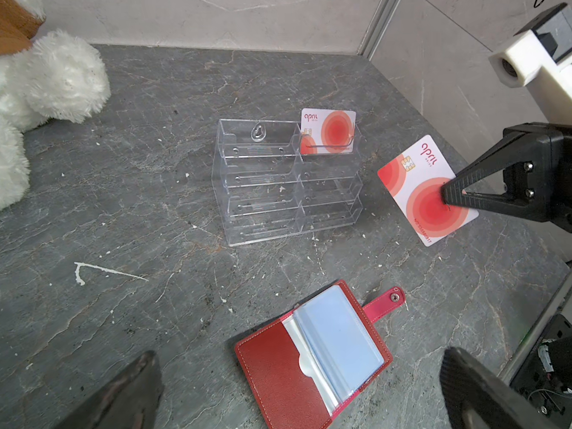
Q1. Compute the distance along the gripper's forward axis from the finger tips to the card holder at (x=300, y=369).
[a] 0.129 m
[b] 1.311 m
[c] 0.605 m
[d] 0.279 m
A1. a

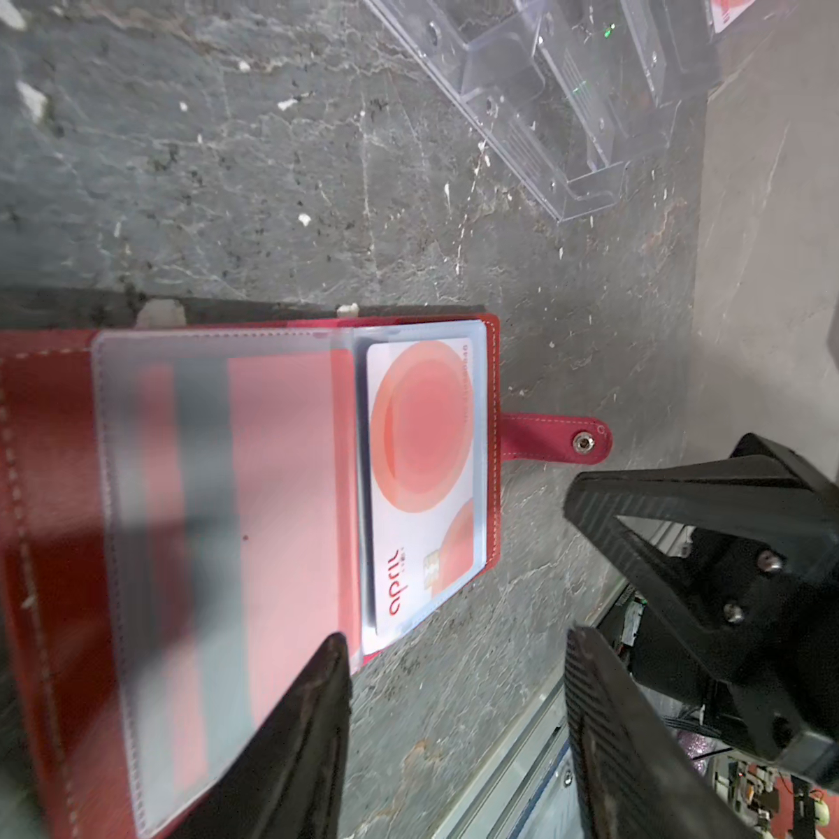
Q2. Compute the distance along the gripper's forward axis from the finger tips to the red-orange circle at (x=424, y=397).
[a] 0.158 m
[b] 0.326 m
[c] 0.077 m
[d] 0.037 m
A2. c

